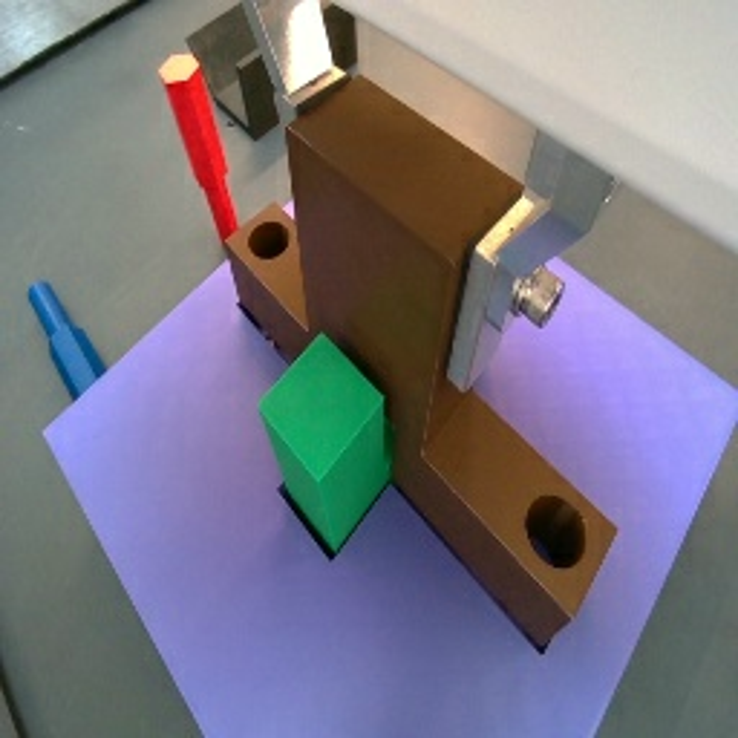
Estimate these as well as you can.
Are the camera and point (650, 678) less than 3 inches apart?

No

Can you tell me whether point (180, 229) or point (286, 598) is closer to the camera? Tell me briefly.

point (286, 598)

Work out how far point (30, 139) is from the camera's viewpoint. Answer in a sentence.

That's 15.4 inches.

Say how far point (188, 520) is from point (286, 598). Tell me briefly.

About 2.0 inches.

